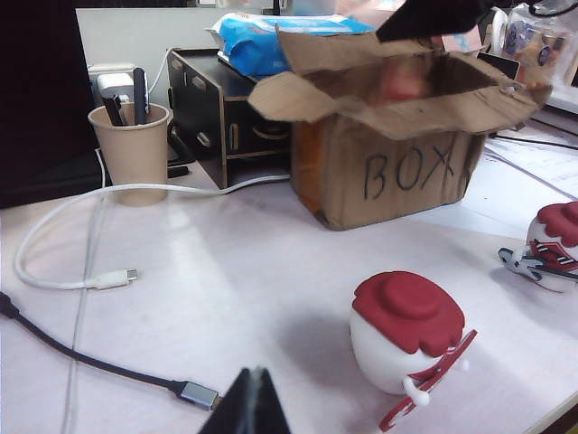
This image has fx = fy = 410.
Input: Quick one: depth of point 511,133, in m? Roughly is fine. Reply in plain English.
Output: Point 511,133 has a depth from the camera of 0.70 m.
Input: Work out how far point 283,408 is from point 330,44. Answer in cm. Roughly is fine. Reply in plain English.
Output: Taking depth into account, point 283,408 and point 330,44 are 37 cm apart.
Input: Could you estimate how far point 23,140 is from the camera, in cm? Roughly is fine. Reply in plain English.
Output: The depth of point 23,140 is 36 cm.
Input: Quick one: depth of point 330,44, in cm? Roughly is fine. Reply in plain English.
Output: Looking through the camera, point 330,44 is about 45 cm away.
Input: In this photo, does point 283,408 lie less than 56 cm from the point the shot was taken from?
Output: Yes
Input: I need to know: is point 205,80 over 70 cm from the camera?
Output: No
